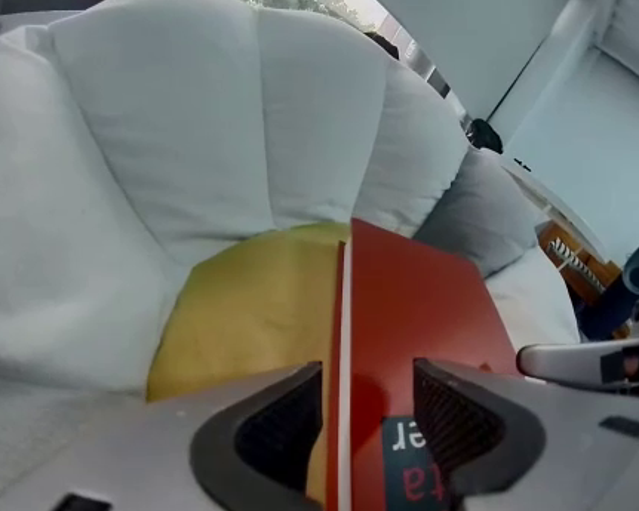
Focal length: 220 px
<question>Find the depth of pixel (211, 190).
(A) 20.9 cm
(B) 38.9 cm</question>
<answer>A</answer>
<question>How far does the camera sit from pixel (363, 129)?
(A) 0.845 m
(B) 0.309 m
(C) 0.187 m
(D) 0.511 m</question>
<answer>B</answer>
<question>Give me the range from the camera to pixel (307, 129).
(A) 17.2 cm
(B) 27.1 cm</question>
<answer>B</answer>
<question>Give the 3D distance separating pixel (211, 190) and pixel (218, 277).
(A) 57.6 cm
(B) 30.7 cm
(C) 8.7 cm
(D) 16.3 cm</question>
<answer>C</answer>
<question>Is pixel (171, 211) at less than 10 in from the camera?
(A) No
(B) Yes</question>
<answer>B</answer>
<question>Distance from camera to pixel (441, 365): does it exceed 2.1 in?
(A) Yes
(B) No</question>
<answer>A</answer>
